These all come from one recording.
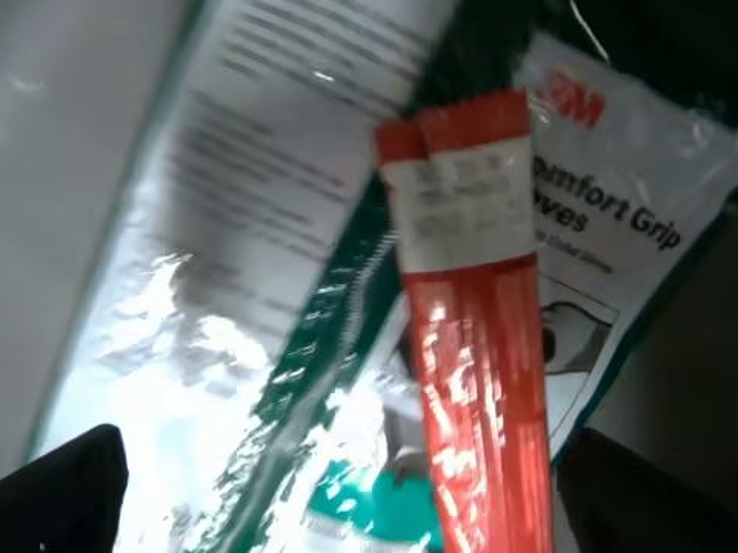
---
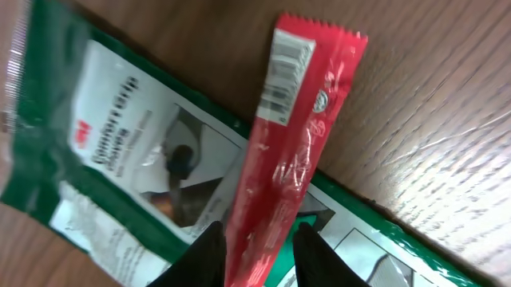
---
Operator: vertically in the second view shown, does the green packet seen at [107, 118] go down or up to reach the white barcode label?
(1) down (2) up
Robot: (2)
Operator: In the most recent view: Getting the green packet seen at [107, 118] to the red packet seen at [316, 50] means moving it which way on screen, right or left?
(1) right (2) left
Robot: (1)
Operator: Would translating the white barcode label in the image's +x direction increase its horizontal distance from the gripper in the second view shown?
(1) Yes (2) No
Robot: (1)
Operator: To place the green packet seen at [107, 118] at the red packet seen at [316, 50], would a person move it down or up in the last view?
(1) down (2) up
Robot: (2)
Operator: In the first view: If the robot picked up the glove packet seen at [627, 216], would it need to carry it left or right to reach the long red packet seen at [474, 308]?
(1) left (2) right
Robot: (1)
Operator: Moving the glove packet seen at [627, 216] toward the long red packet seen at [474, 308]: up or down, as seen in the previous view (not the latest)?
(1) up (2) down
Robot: (2)
